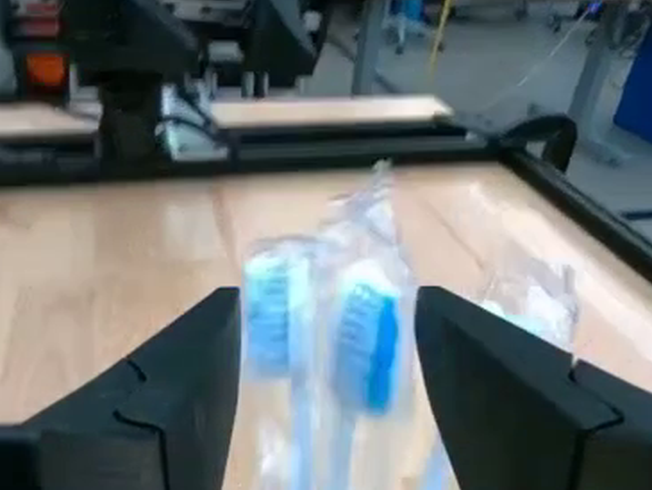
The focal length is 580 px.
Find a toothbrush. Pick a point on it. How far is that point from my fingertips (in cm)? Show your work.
Where the fingertips would meet: pixel (328, 306), depth ≈ 10.9 cm
Toothbrush: pixel (363, 376), depth ≈ 12.3 cm
Ahead = object depth - fingertip depth = 12.3 - 10.9 = 1.4 cm
Right of the fingertips ≈ 0.9 cm
Down from the fingertips ≈ 1.7 cm
Straight-line distance = sqrt(ahead^2 + right^2 + down^2) = sqrt(1.4^2 + 0.9^2 + 1.7^2) = 2.4 cm
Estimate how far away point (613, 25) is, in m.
2.514
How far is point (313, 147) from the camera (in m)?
0.546
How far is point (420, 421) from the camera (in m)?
0.298
